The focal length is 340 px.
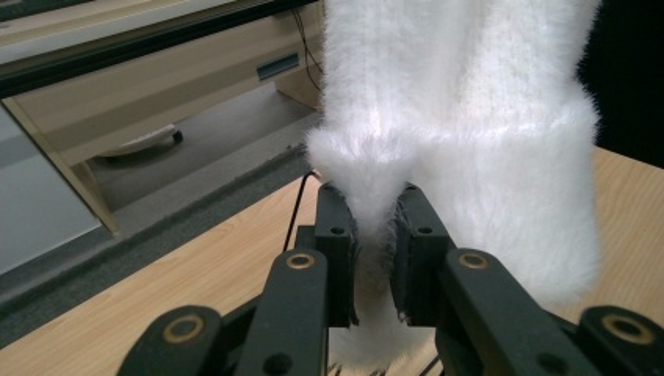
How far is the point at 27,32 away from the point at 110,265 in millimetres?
769

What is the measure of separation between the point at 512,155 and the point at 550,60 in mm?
32

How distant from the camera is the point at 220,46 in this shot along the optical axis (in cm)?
129.2

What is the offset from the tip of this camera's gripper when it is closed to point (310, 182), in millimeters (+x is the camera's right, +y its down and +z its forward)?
(-43, -16, 417)

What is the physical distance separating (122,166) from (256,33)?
94.7 centimetres

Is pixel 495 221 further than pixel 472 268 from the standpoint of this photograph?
Yes

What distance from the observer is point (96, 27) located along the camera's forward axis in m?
0.982

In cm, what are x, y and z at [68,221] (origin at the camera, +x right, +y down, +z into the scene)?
(-94.3, 11.9, 120.3)

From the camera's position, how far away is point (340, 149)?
0.091m

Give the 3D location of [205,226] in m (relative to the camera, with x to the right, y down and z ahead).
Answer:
(-0.489, 0.147, 1.313)

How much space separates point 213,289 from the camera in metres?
0.404

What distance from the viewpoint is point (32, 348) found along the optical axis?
37.0cm

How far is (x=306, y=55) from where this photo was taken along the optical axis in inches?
61.63

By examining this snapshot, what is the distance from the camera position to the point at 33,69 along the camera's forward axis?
2.395 feet

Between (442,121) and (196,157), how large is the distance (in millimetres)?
1708

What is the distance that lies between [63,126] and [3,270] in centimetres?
54.0

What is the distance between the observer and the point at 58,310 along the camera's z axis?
1.109 metres

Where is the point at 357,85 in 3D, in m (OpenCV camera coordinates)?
(0.007, -0.028, 0.094)

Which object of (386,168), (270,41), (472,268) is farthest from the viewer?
(270,41)

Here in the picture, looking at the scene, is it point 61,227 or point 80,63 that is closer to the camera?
point 80,63

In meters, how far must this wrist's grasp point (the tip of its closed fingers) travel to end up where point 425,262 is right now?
0.039

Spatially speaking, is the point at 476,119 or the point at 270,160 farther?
the point at 270,160

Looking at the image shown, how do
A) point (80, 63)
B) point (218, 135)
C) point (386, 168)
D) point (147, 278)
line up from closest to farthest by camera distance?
point (386, 168), point (147, 278), point (80, 63), point (218, 135)

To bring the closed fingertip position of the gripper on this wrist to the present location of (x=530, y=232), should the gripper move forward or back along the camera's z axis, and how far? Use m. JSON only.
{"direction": "forward", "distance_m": 0.022}

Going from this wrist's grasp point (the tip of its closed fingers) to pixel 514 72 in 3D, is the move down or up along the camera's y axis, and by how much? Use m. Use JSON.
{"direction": "up", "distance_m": 0.045}

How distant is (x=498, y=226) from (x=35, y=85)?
975 mm

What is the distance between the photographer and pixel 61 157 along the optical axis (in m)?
1.121
